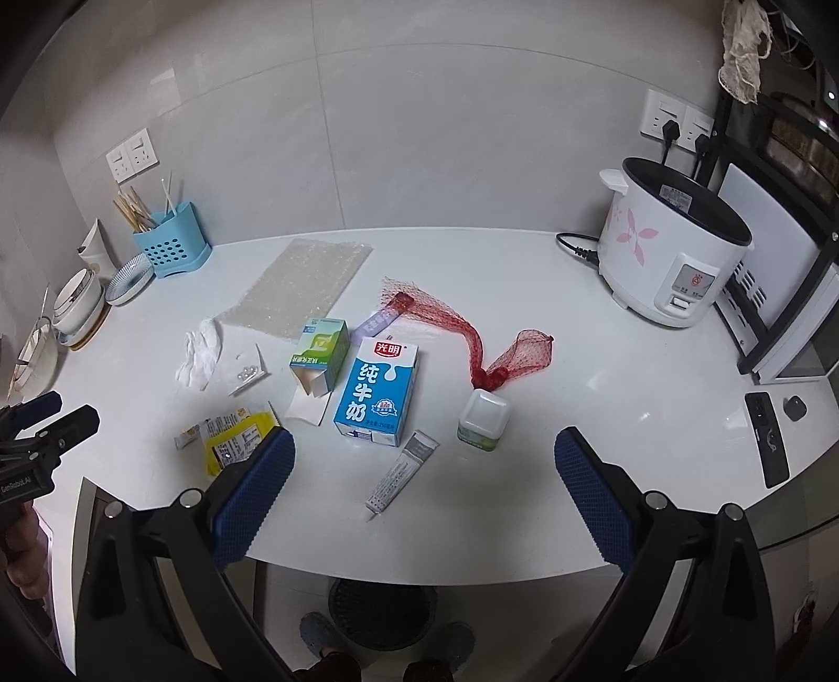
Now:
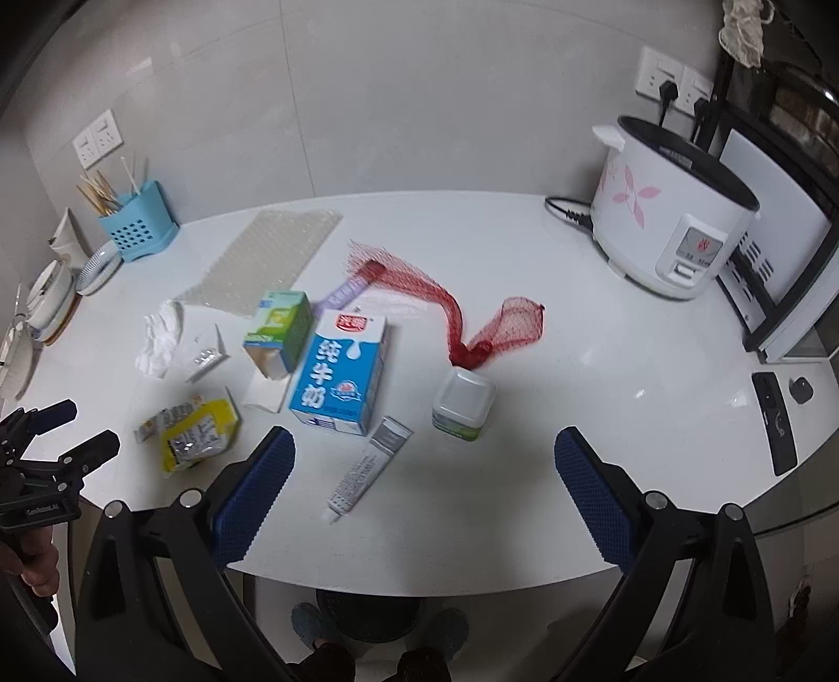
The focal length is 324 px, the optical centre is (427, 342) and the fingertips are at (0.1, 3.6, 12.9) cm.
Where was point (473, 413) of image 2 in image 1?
[493, 426]
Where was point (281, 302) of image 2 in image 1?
[323, 329]
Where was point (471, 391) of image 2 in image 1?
[491, 408]
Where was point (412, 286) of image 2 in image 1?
[438, 317]
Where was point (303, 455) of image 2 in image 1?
[343, 462]
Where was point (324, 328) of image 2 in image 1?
[364, 353]
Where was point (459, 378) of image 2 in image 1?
[481, 398]
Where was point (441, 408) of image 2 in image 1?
[466, 422]
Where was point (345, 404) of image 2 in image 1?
[383, 419]
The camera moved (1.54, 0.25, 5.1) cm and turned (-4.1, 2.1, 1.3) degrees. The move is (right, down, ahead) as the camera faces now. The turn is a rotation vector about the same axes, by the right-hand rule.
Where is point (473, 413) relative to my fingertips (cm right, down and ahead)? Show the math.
Same point in image 1: (493, 426)
Lens distortion: too large to triangulate
Depth ≈ 22.5 cm
Right of the camera ≈ 3.3 cm
Down from the camera ≈ 5.1 cm
Offset = (right, down, depth) − fingertips = (3.3, 5.1, 22.5) − (0.1, 3.6, 12.9) = (3.2, 1.5, 9.6) cm
Is that point where the fingertips would close? no
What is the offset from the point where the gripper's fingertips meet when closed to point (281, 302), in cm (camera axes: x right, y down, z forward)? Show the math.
Same point in image 1: (323, 329)
Lens distortion: too large to triangulate
Depth ≈ 30.6 cm
Right of the camera ≈ -15.0 cm
Down from the camera ≈ -4.0 cm
Offset = (right, down, depth) − fingertips = (-15.0, -4.0, 30.6) − (0.1, 3.6, 12.9) = (-15.1, -7.6, 17.7) cm
Is that point where the fingertips would close? no
